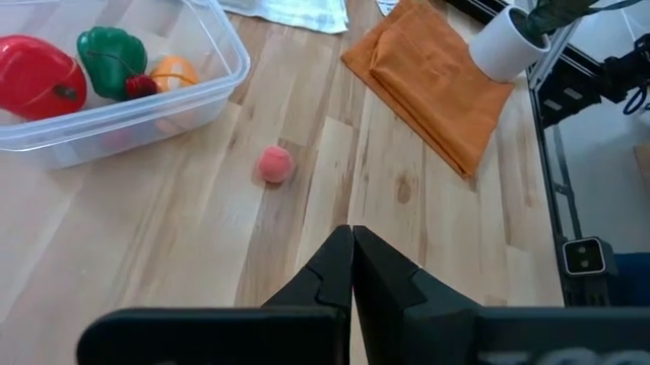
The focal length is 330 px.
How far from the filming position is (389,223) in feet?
1.146

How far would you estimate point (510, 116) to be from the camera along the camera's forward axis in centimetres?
52.8

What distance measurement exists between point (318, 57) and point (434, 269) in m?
0.280

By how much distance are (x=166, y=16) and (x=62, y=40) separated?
94 mm

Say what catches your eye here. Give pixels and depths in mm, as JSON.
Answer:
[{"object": "small pink fruit", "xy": [274, 163], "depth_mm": 295}]

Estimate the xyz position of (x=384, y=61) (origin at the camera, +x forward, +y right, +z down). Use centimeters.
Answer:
(42.0, 7.3, -16.0)

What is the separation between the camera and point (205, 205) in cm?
27.7

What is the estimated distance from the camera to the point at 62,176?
242 millimetres

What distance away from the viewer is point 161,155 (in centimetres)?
27.8

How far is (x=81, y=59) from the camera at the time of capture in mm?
251

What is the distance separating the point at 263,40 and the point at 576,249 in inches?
18.52

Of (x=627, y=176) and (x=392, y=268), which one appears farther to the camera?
(x=627, y=176)

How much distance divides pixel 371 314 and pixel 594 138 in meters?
3.335

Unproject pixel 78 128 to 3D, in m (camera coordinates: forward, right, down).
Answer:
(0.190, -0.145, -0.034)

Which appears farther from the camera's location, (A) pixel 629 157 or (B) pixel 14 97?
(A) pixel 629 157

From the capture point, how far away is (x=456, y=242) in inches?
14.88

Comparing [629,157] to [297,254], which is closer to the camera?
[297,254]

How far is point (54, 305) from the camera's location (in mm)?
212
